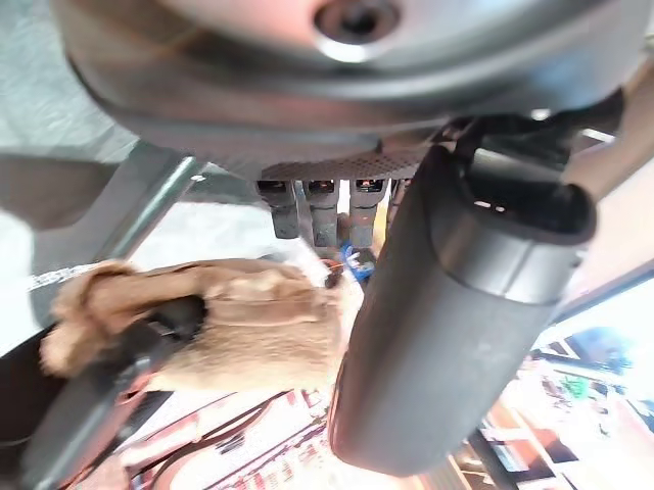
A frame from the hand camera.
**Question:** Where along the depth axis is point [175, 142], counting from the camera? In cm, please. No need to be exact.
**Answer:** about 6 centimeters

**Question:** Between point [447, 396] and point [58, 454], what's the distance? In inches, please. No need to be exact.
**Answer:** about 7 inches

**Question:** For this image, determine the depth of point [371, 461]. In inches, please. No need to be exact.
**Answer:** about 4 inches

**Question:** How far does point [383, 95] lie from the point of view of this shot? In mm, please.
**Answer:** about 50 millimeters

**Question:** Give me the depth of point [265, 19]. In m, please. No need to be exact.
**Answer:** about 0.04 meters

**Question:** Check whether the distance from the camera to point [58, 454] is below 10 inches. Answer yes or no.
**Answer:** yes

